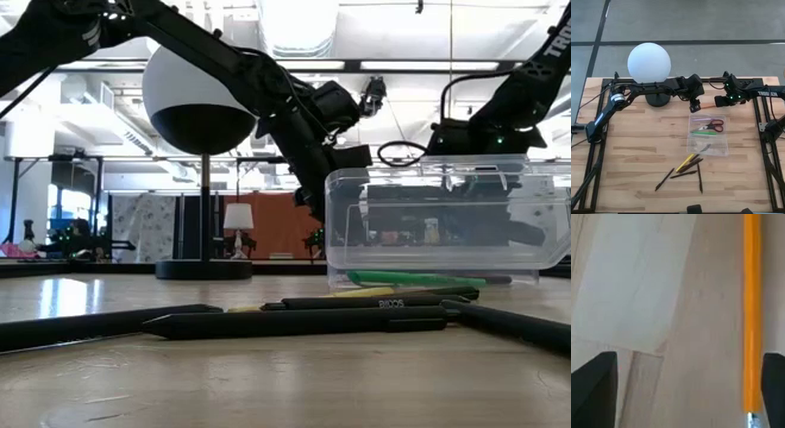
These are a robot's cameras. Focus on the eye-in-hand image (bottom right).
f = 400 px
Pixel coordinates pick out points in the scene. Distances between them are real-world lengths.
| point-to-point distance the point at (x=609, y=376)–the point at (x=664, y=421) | 7.6 centimetres |
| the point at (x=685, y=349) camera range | 16.7 centimetres |
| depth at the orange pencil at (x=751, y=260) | 17.2 centimetres |
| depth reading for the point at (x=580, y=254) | 17.5 centimetres |
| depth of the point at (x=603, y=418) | 8.7 centimetres |
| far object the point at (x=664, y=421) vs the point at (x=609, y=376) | The point at (x=664, y=421) |
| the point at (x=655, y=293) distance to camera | 17.2 centimetres |
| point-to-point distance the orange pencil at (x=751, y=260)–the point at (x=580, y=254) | 7.6 centimetres |
